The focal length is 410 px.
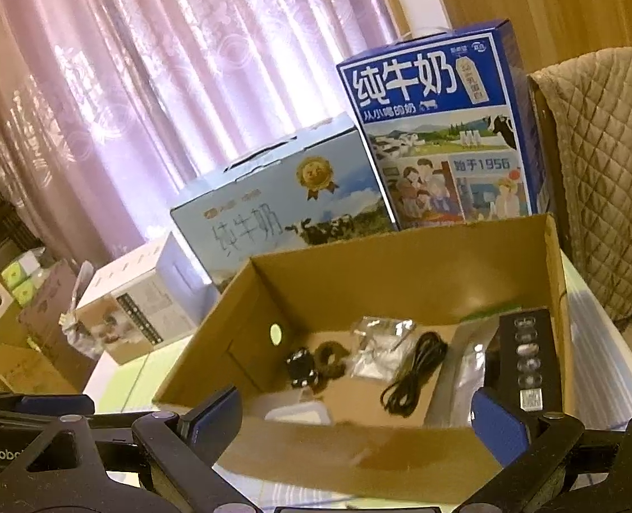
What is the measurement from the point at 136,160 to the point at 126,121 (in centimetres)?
16.0

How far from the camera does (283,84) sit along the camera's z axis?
1.379 metres

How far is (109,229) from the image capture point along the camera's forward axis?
5.472 feet

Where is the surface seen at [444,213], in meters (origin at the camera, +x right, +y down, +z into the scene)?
(0.182, -0.063, 0.578)

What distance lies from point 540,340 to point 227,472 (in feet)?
1.104

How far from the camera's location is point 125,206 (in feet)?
5.307

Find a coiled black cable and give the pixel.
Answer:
(415, 370)

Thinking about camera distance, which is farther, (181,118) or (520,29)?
(181,118)

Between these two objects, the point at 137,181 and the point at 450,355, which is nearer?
the point at 450,355

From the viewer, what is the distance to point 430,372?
0.403 metres

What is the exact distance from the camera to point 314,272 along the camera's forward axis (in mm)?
467

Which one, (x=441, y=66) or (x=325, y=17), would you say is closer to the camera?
(x=441, y=66)

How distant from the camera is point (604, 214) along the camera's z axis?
21.60 inches

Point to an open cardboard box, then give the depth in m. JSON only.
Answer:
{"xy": [504, 253], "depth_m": 0.364}

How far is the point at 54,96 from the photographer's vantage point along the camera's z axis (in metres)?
1.371

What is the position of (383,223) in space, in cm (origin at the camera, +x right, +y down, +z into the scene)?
(9.2, -4.5, 57.5)

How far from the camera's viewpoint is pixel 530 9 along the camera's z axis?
482mm

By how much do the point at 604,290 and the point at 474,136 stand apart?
39.5 centimetres

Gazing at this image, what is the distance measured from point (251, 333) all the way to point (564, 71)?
1.823ft
